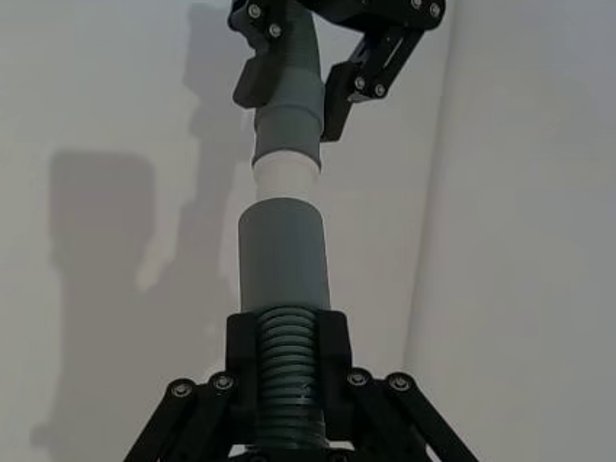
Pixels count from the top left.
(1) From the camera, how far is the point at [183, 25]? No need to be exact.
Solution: roughly 36 centimeters
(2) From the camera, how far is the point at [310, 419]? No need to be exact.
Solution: roughly 16 centimeters
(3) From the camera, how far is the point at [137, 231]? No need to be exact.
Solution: roughly 32 centimeters
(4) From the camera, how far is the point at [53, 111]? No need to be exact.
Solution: roughly 30 centimeters
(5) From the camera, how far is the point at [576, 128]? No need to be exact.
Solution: roughly 52 centimeters
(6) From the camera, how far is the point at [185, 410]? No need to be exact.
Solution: roughly 15 centimeters
